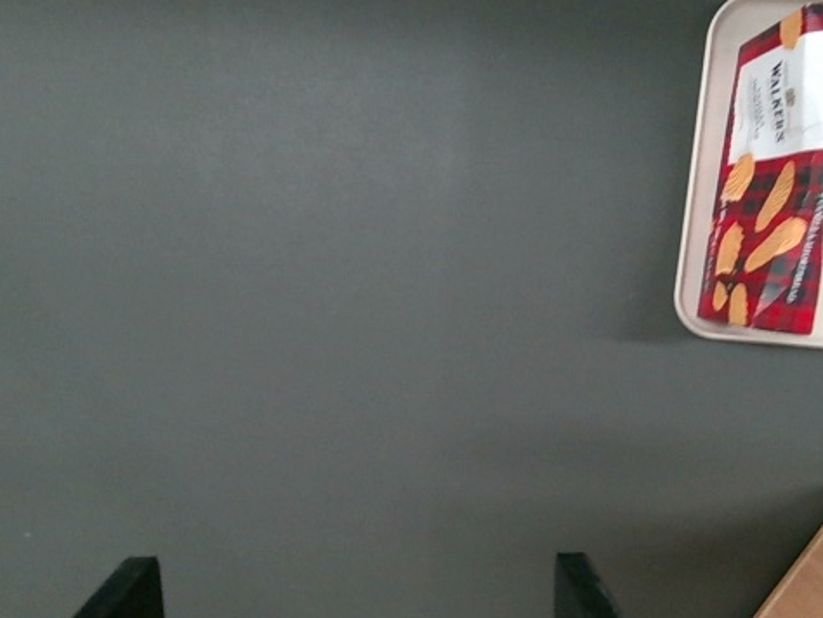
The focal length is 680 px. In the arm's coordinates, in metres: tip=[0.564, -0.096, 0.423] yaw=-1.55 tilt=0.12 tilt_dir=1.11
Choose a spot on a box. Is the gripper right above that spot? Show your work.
Box: pixel (778, 164)
Spot straight below the gripper: (437, 352)
Error right in the image ≈ 0.241 m
Error up in the image ≈ 0.141 m
Image right, in the arm's axes = (cos(yaw), sin(yaw)) = (cos(-1.55), sin(-1.55)) = (0.021, -1.000)
Image up, in the arm's axes = (-sin(yaw), cos(yaw)) = (1.000, 0.021)
Move = error right × image right + error up × image up = 0.241 × (0.021, -1.000) + 0.141 × (1.000, 0.021) = (0.146, -0.238) m
Goal = tip + move = (0.564, -0.096) + (0.146, -0.238) = (0.710, -0.334) m
Distance to move = √(0.146² + (-0.238)²) = 0.279 m
Lined up (within 0.02 m)? 0.279 ≥ 0.02, so no
